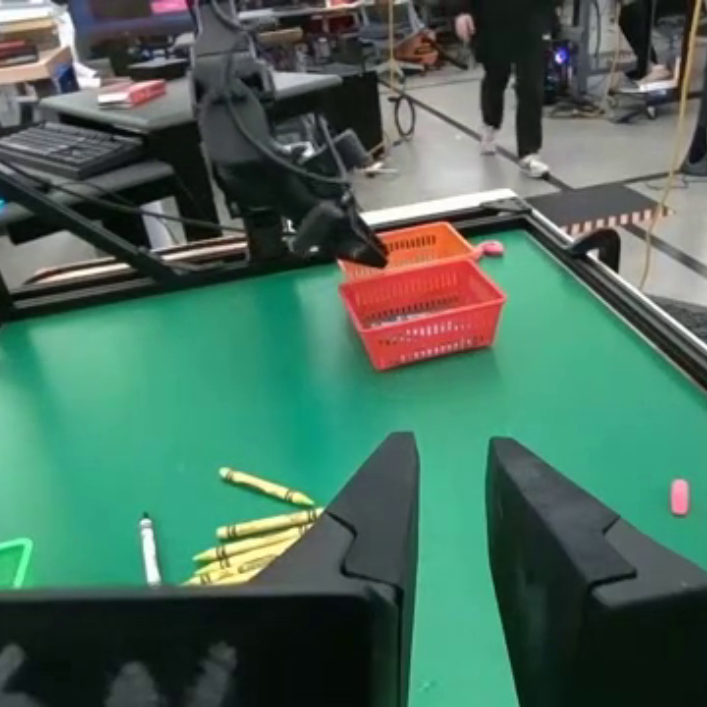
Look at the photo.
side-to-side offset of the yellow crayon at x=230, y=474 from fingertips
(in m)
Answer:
left: 0.144
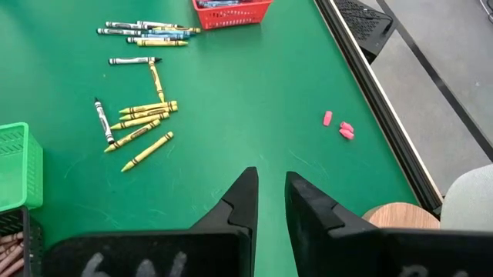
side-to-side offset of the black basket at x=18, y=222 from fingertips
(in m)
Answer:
left: 0.293
